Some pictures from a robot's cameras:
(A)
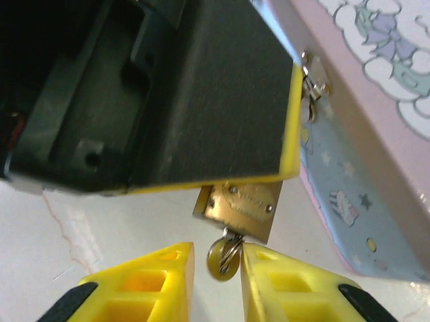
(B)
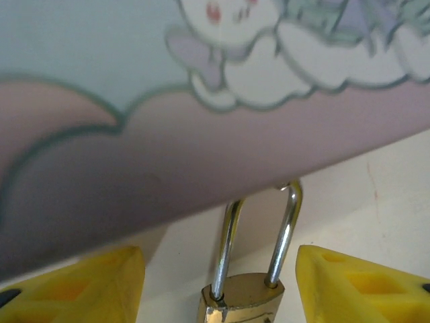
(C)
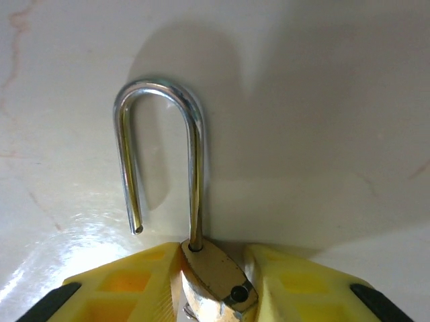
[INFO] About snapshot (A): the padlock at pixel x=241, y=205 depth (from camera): 0.087 meters
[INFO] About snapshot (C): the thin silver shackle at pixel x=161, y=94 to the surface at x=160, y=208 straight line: 0.040 meters
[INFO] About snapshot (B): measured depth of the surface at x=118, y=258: 0.081 meters
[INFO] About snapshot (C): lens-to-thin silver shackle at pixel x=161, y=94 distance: 0.063 meters
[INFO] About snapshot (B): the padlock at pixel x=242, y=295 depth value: 0.088 meters
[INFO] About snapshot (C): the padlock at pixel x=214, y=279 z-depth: 0.079 meters
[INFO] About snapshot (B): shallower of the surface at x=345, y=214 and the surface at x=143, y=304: the surface at x=143, y=304
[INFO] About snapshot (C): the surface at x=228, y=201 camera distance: 0.080 meters
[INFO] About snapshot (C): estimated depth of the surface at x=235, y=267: 0.083 meters
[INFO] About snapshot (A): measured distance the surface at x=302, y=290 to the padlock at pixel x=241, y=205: 0.031 meters
